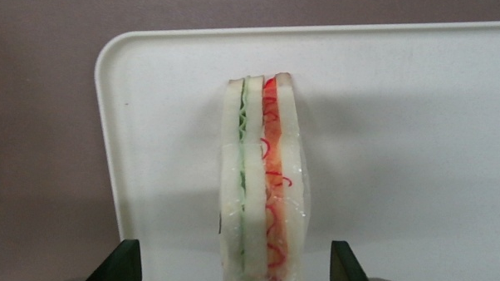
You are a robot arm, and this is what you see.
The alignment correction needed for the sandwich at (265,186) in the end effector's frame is 14 mm right and 26 mm up.
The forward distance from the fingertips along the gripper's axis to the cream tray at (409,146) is 99 mm.
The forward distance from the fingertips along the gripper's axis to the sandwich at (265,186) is 15 mm.
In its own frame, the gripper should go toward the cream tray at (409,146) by 130 mm right and 32 mm up.
